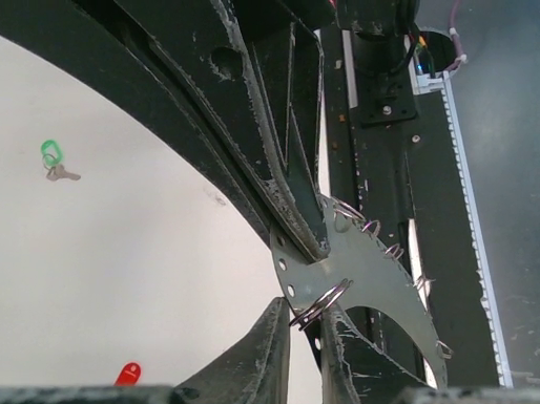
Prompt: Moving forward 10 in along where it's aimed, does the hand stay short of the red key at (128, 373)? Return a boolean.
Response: False

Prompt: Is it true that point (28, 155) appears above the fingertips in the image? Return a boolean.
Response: True.

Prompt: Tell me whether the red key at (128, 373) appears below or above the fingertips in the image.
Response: The red key at (128, 373) appears below the fingertips in the image.

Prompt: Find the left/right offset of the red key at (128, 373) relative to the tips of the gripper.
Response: Close to 7.8 in left.

